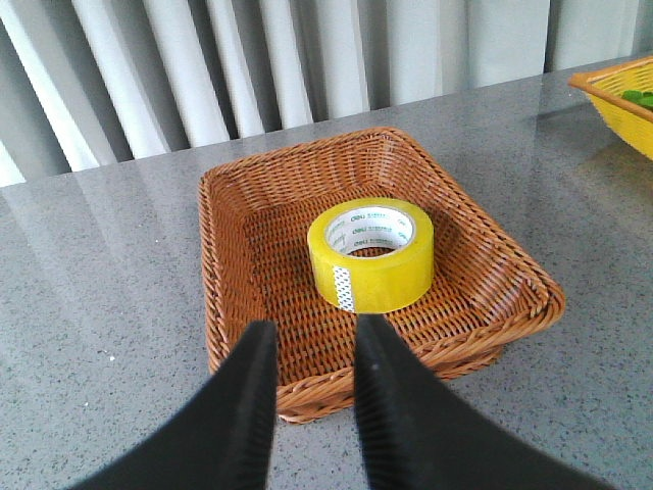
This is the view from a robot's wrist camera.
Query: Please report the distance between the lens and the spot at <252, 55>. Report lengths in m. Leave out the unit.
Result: 0.736
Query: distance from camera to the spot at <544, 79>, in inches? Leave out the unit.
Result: 31.7
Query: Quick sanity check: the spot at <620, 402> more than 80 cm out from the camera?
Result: no
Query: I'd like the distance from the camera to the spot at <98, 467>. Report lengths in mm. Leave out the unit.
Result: 354
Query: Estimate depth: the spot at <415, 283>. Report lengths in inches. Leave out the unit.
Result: 16.3
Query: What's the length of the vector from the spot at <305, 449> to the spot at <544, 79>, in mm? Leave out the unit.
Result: 702
